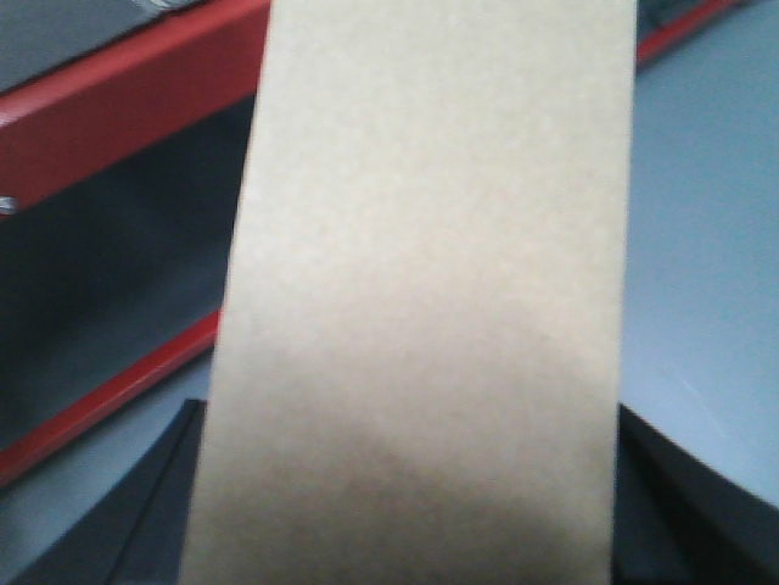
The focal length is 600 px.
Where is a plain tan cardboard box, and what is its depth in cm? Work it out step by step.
Position in the image: (426, 280)
Edge pixels: (228, 283), (621, 302)
Span in pixels = sqrt((621 - 228)^2 + (302 - 283)^2) = 393 px
True span: about 5.6 cm
Distance from the camera = focal length * true span / span in pixels = 600 * 5.6 / 393 = 8.5 cm
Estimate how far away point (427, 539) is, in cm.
7.9
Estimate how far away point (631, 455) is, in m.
0.092
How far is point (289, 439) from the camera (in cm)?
8.2
